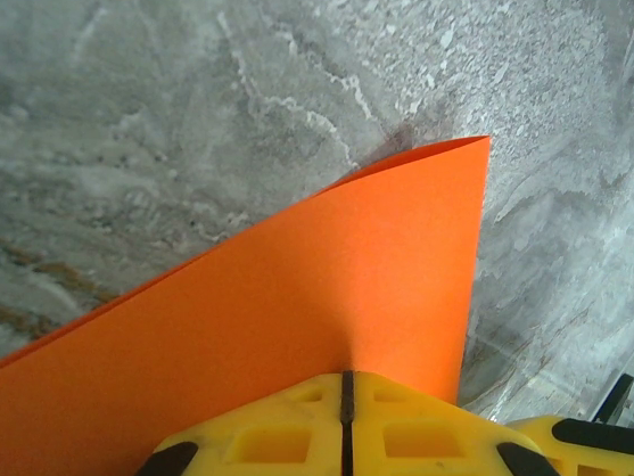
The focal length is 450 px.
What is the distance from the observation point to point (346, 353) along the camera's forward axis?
0.290 feet

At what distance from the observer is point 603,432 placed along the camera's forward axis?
0.112m

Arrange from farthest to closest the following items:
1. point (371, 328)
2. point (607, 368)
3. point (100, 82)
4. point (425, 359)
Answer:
1. point (607, 368)
2. point (425, 359)
3. point (371, 328)
4. point (100, 82)

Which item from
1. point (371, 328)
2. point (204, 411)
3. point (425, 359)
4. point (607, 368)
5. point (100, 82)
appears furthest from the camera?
point (607, 368)

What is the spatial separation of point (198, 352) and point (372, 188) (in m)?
0.038

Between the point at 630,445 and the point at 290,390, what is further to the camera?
the point at 630,445

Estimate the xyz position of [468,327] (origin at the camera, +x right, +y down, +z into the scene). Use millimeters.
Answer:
(45, 26, 130)

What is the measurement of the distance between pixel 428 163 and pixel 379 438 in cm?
4.9

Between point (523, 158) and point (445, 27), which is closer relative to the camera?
point (445, 27)

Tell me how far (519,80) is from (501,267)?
55mm

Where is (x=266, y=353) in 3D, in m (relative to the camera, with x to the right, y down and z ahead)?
(-0.008, 0.019, 0.074)

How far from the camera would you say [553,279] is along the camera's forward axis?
0.171 m

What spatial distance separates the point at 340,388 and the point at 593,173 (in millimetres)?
137

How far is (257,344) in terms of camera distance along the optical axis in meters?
0.072

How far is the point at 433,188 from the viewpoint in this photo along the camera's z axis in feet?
0.289

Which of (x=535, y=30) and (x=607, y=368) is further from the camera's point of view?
(x=607, y=368)

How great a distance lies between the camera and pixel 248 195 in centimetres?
6.3

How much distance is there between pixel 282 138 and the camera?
0.063m

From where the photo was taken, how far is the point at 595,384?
0.342m

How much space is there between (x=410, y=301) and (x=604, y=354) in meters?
0.307

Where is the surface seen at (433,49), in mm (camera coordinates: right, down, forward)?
(21, -33, 77)

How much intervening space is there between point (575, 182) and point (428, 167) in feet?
0.311

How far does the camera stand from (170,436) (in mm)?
66
